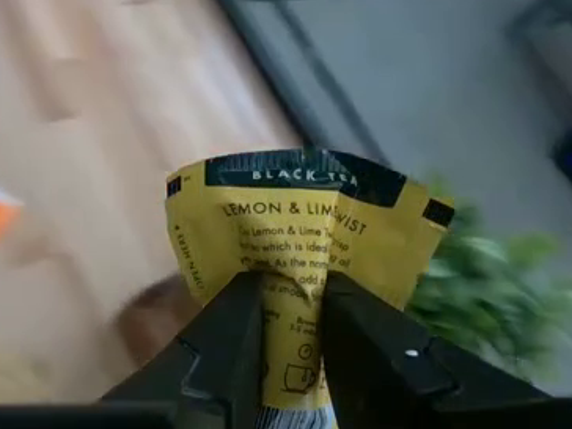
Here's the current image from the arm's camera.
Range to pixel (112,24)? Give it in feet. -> 1.4 feet
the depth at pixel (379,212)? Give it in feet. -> 0.4 feet
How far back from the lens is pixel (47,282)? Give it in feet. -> 1.0 feet
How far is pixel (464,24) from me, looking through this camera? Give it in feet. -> 8.4 feet
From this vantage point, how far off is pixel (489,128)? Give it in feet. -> 7.4 feet
